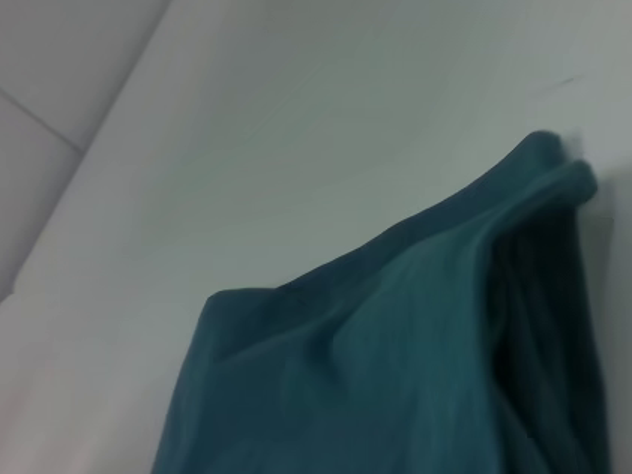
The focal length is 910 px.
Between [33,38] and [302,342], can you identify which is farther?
[33,38]

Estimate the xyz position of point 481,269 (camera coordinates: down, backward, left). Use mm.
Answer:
(13, -354, -65)

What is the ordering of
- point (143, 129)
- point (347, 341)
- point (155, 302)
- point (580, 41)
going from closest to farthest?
point (347, 341)
point (580, 41)
point (155, 302)
point (143, 129)

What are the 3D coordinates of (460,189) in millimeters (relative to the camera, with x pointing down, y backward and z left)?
(-26, -494, -79)

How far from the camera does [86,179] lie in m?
1.045

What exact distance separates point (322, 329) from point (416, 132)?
0.566 feet

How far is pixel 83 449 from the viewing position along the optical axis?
2.095 ft

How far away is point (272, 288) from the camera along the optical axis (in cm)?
54.4

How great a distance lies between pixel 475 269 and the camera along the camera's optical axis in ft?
1.164

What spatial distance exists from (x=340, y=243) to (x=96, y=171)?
21.71 inches

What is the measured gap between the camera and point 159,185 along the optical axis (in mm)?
851

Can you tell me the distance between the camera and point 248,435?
0.430 meters

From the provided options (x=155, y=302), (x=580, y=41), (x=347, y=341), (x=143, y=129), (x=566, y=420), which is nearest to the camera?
(x=566, y=420)

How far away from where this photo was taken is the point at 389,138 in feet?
1.914

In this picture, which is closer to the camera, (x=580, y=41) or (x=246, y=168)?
(x=580, y=41)

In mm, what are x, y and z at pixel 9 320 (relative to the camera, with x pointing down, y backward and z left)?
(84, -935, 309)

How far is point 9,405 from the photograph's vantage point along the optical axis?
0.793 metres

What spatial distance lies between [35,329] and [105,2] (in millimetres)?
511

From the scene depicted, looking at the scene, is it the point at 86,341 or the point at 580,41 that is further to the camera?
the point at 86,341

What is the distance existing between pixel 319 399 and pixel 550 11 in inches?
10.93

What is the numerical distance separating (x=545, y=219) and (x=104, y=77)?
884 millimetres

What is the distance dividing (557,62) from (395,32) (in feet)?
0.656

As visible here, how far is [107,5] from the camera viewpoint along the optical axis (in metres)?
1.190
